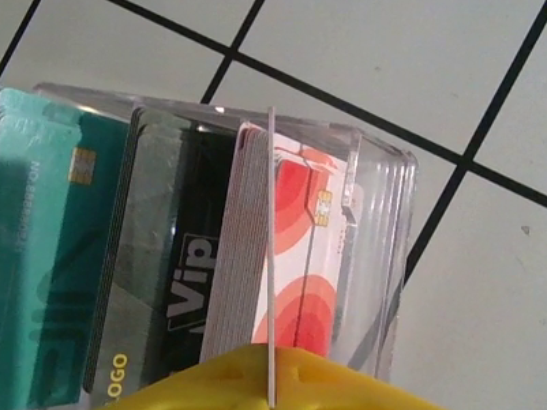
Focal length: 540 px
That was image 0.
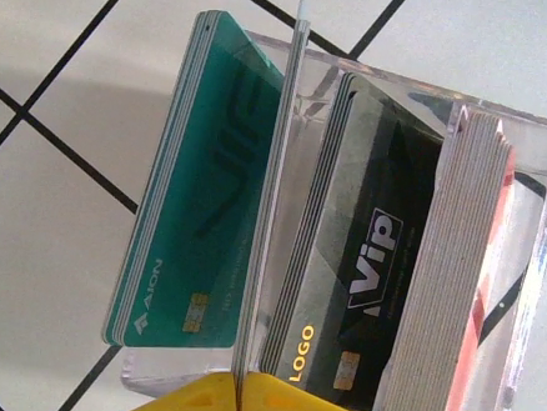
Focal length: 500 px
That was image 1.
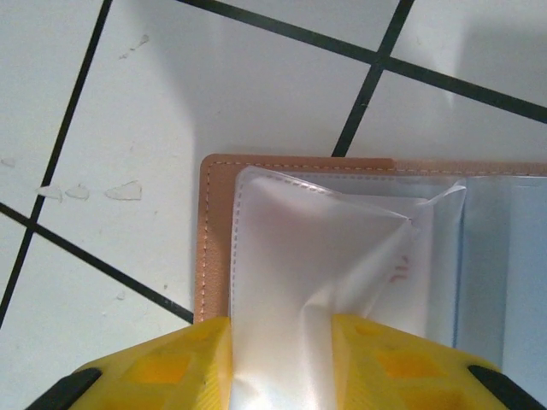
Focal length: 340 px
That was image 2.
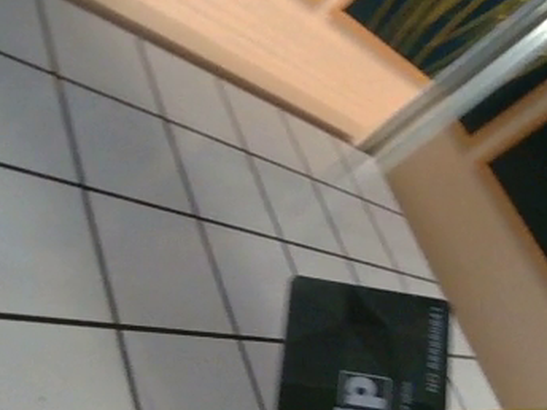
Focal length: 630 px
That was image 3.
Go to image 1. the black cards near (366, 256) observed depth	138 mm
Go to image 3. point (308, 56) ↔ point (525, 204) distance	315 mm
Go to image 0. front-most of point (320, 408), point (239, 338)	Point (320, 408)
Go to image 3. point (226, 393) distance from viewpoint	375 mm
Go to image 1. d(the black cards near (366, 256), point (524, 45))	118 mm
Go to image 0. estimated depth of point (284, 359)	83 mm
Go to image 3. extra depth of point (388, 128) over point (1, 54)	471 mm
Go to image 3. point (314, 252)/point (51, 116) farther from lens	Point (314, 252)
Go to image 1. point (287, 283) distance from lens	130 mm
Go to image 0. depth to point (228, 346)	147 mm
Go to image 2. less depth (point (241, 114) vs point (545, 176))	Point (545, 176)
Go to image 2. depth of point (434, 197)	91 mm
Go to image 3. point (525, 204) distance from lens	779 mm
